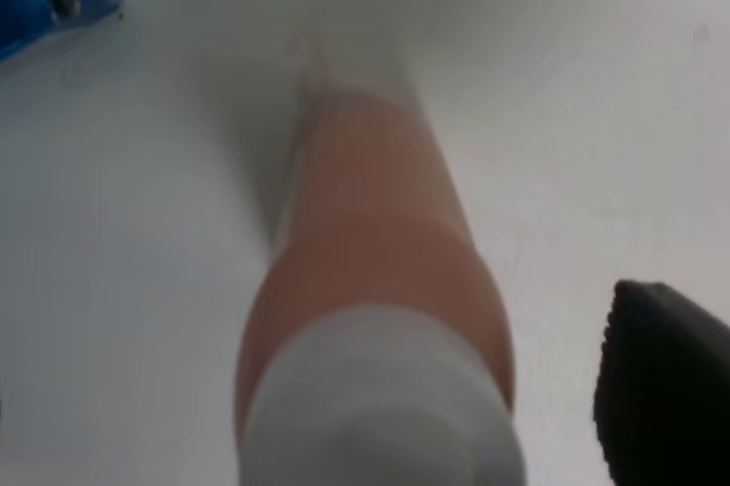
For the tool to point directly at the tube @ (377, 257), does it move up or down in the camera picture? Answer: up
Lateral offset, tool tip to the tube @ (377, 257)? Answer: 0.8 centimeters right
